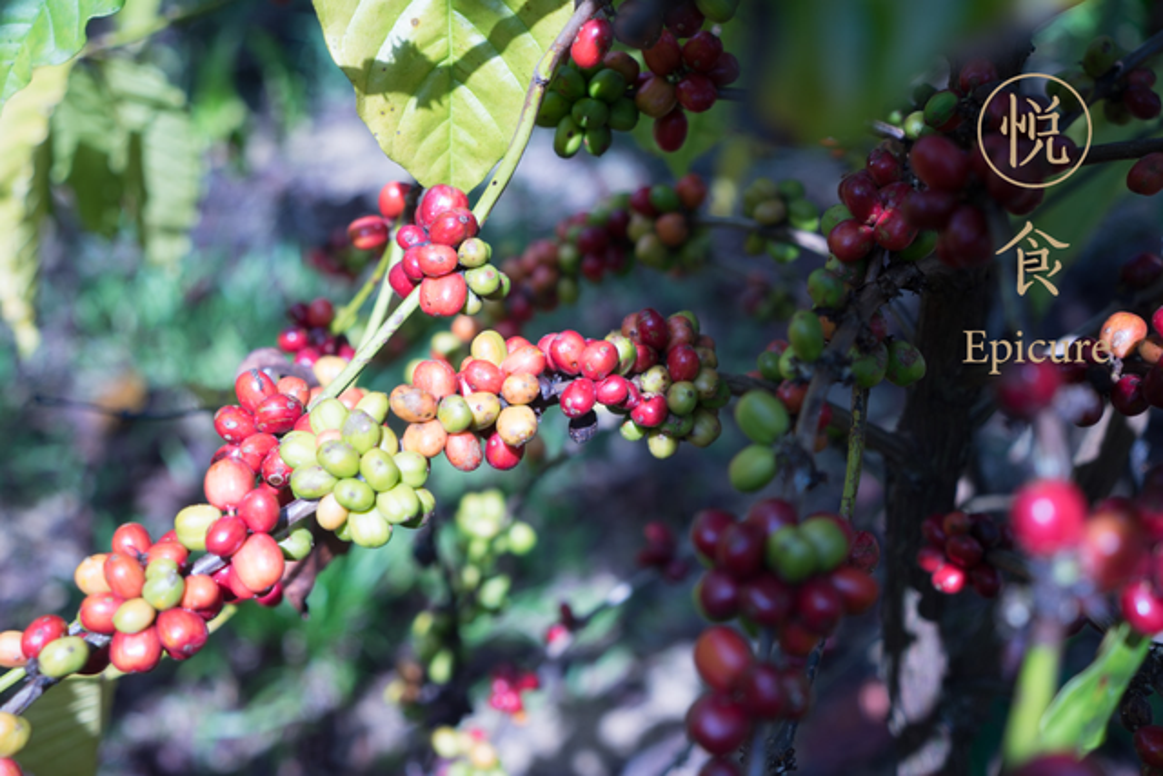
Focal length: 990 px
Estimate the camera's range to the coffee cherry at pixel (1047,517). Tell me briefly.

Estimated at 201 mm.

Estimate the camera's range to the cluster of coffee cherries at pixel (771,600). Tell me briefly.

Estimated at 229 mm.

Estimate the camera's range to the large green leaf at pixel (1093,695). Tell me briefly.

Estimated at 222 mm.

Estimate the camera's range to the point at (458,17). Tell me briefly.

Estimated at 327 mm.

Estimate the camera's range to the point at (51,26). Tell me briefly.

Estimated at 315 mm.

Estimate the camera's range to the point at (646,329). Tell me briefly.

Estimated at 330 mm.

What distance is the point at (433,135) from the camera at? Tell me briefly.

About 332 mm.

